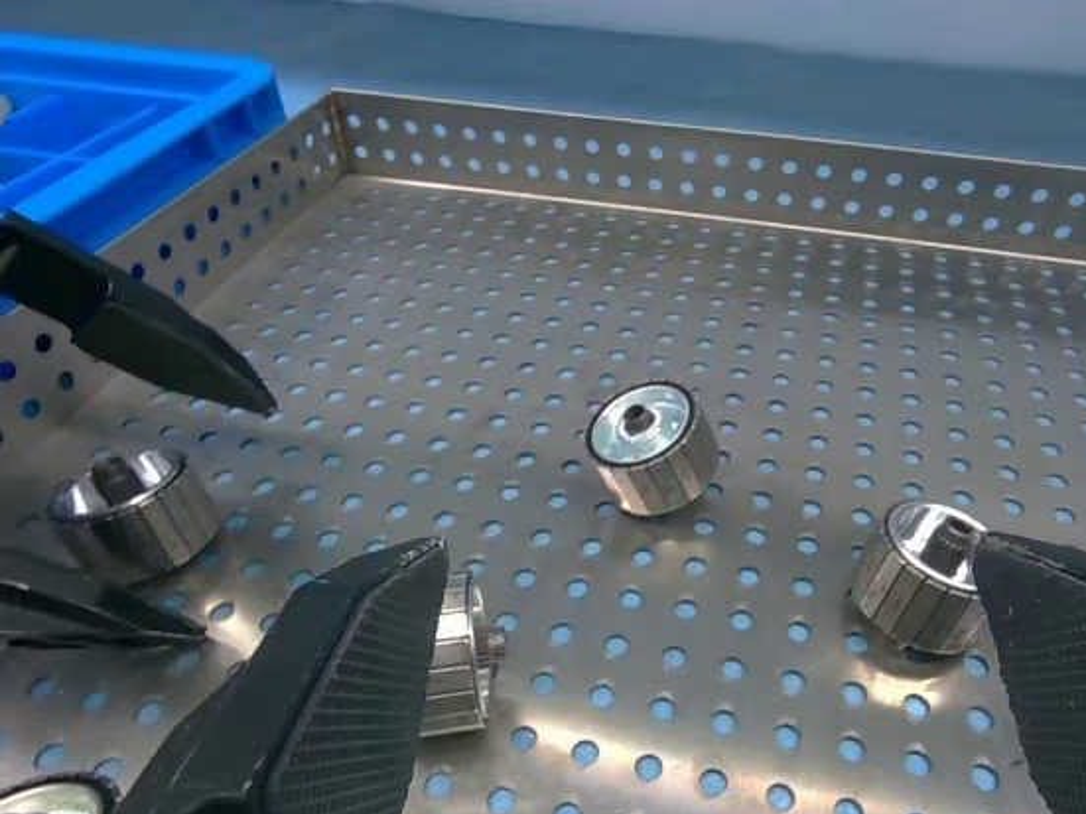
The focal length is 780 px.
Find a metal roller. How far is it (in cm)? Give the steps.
Pixel: (651, 438)
Edges: (624, 390), (682, 505)
Size in the image = √((682 - 624)² + (505 - 390)²) = 129 px
Actual size ≈ 4.1 cm
Distance = focal length · actual size / size in the image = 780 · 4.1 / 129 = 24.8 cm
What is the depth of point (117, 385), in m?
0.281
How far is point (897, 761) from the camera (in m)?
0.185
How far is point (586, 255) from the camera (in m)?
0.346
